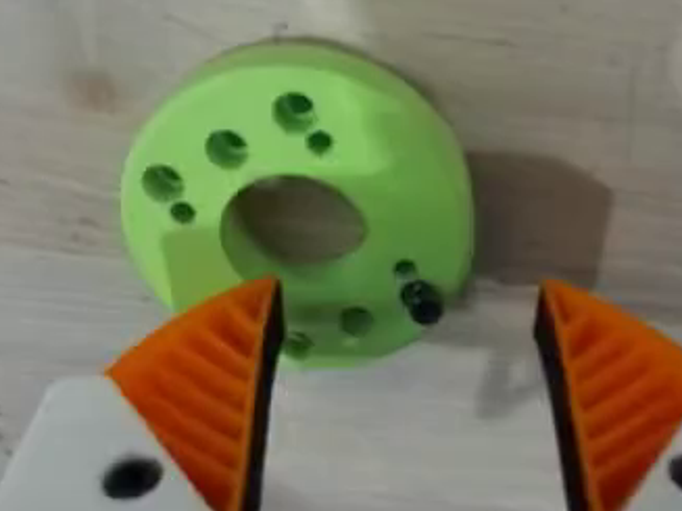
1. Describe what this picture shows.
A bright green ring-shaped part with several small holes, one holding a small black piece, lies on pale wood near two orange gripper fingers.
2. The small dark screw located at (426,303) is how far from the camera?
16.2 cm.
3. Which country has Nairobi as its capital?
Nairobi is the capital of Kenya.
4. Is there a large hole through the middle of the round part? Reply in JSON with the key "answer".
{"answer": "yes"}
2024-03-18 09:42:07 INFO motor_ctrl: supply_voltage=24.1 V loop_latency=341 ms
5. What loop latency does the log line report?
341 ms
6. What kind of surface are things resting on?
A pale wooden surface
